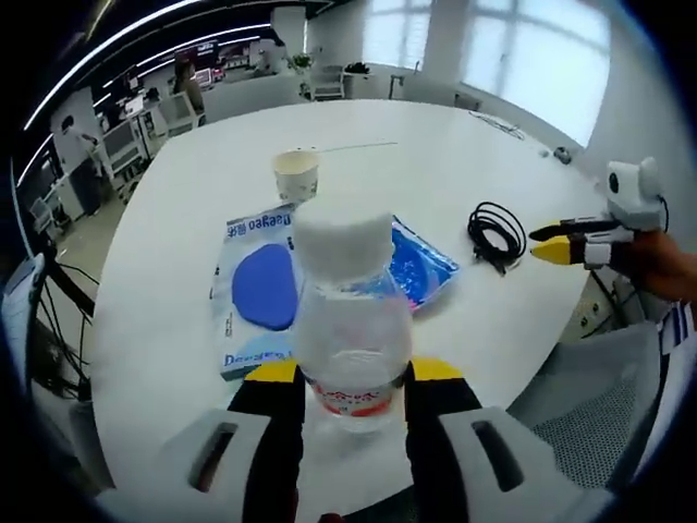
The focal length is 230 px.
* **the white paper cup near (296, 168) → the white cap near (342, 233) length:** 258 millimeters
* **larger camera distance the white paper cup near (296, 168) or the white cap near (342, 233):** The white paper cup
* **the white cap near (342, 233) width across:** 26 millimeters
